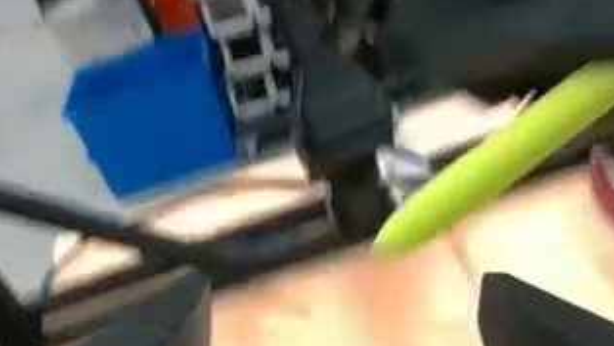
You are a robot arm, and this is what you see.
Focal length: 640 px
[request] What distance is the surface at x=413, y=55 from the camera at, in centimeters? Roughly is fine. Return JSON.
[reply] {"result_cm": 17}
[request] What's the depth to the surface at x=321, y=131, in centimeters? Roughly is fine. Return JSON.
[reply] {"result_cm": 53}
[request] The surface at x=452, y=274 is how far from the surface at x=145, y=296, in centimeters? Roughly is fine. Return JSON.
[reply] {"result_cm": 30}
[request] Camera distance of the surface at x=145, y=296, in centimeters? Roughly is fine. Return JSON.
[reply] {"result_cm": 62}
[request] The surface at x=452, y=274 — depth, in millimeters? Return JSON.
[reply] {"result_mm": 563}
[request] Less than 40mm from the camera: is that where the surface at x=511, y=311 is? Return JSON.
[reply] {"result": false}
